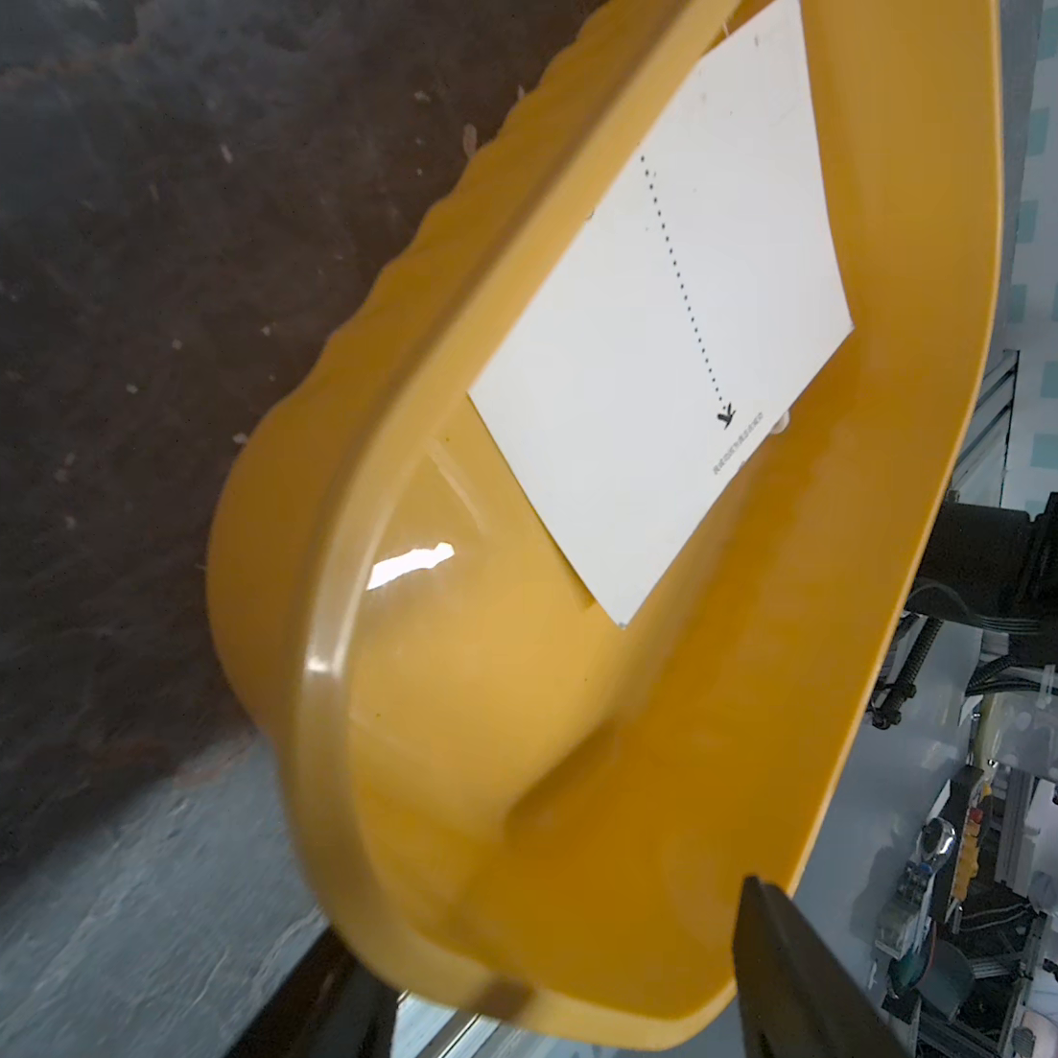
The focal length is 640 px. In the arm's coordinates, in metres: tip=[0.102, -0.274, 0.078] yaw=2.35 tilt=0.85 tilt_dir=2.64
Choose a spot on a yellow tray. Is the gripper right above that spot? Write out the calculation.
Yellow tray: at (550, 777)
Going straight down, the gripper lands at: (364, 776)
Gap right in the image ≈ 0.053 m
Gap up in the image ≈ -0.024 m
Image right, in the arm's axes = (cos(yaw), sin(yaw)) = (cos(2.35), sin(2.35)) = (-0.703, 0.711)
Image up, in the arm's axes = (-sin(yaw), cos(yaw)) = (-0.711, -0.703)
Move = gap right * image right + gap up * image up = 0.053 * (-0.703, 0.711) + (-0.024) * (-0.711, -0.703) = (-0.020, 0.055) m
Target = tip + move = (0.102, -0.274) + (-0.020, 0.055) = (0.082, -0.219) m
Distance to move = sqrt((-0.020)^2 + 0.055^2) = 0.059 m
Lined up (within 0.02 m)? 0.059 >= 0.02, so no
